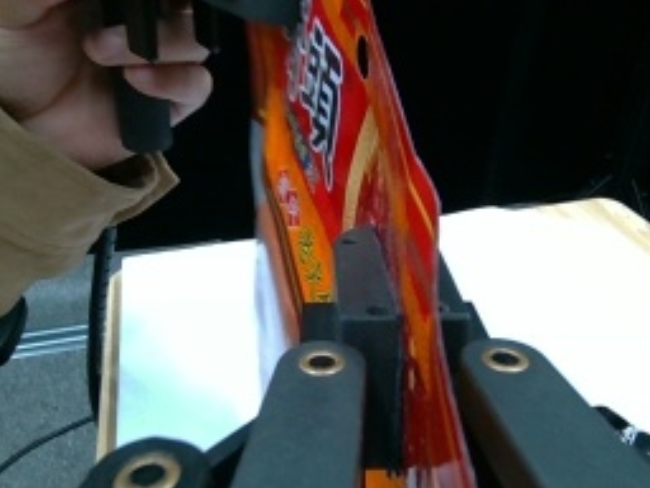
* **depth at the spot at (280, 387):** 6.6 cm
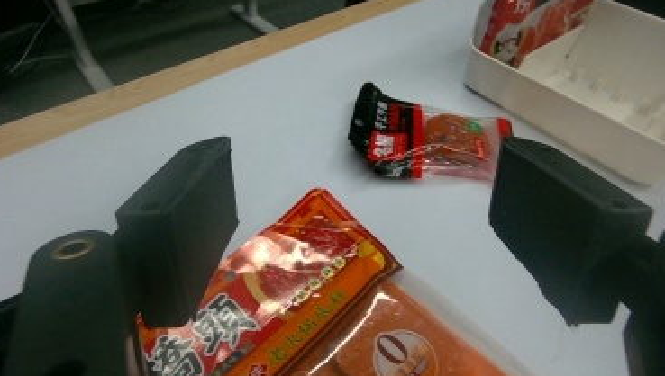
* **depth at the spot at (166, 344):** 22.3 cm
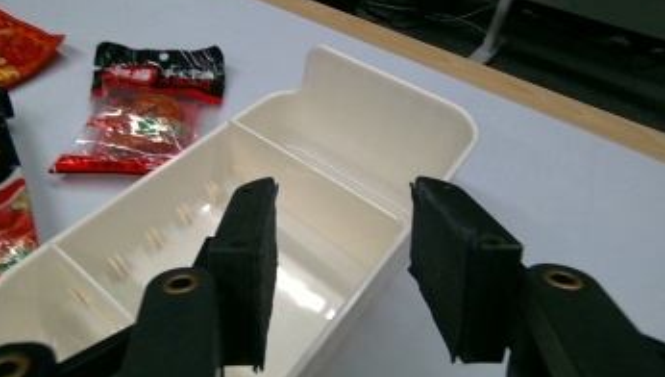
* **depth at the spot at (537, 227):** 30.5 cm
